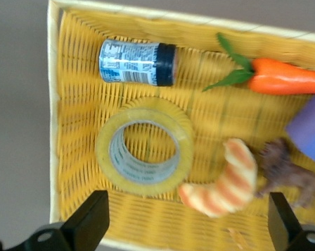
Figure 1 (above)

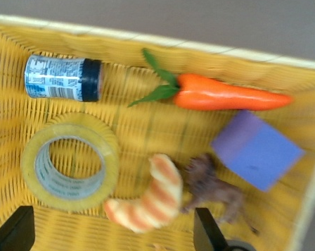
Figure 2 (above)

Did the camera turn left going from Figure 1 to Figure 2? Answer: no
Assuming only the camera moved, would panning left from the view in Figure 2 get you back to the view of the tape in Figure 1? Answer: yes
